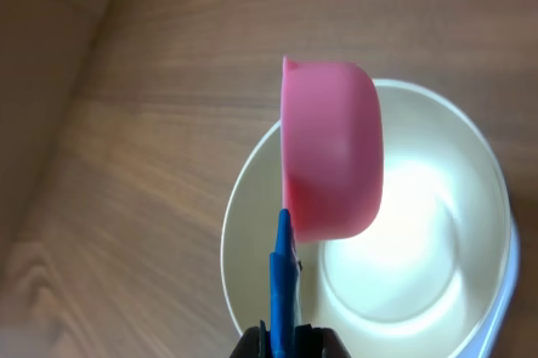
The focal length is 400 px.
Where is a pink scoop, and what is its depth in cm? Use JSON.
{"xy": [330, 112], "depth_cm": 12.5}
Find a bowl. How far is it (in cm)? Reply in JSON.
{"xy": [401, 282], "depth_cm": 24.5}
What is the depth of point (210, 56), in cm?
50.8
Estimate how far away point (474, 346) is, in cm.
22.4
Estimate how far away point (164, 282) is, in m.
0.45
